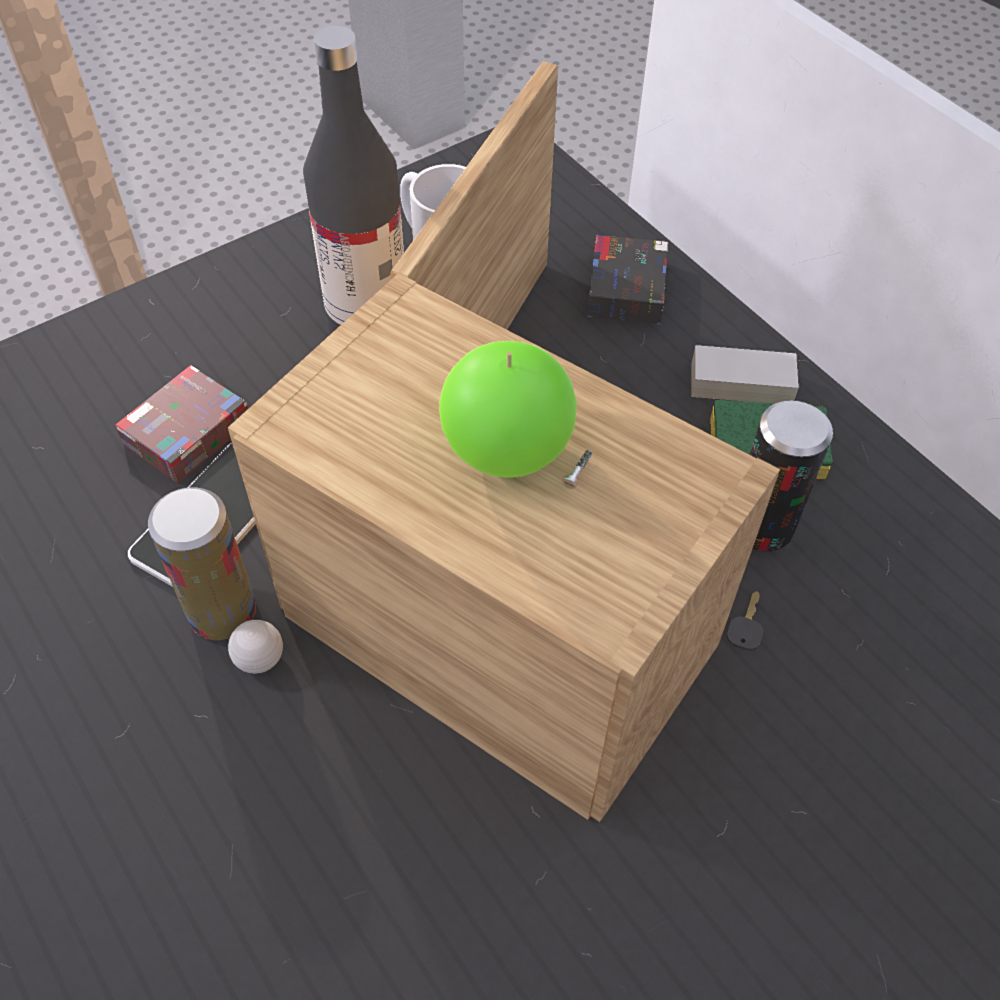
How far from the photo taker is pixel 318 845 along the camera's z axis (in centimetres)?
77.2

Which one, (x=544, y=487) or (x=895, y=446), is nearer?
(x=544, y=487)

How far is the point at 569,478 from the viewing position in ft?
2.193

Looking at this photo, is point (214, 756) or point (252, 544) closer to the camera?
point (214, 756)

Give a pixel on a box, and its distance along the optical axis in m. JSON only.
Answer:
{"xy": [628, 279], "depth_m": 1.062}

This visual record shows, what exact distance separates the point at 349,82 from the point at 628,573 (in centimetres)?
44.1

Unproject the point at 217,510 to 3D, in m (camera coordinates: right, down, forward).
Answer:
(-0.195, 0.007, 0.772)

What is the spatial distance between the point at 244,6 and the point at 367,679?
8.833ft

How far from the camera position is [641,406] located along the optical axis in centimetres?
71.5

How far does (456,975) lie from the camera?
723mm

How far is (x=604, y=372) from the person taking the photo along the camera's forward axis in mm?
1031

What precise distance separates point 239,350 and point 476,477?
1.463ft

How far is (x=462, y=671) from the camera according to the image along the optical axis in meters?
0.735

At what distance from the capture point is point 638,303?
3.441ft

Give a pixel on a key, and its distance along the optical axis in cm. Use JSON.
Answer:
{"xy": [746, 628], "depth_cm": 87.1}

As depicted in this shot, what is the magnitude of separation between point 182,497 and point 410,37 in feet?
6.369

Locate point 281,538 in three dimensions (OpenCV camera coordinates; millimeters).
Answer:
(-149, 26, 766)

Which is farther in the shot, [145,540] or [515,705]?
[145,540]

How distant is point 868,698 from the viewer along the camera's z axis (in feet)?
2.759
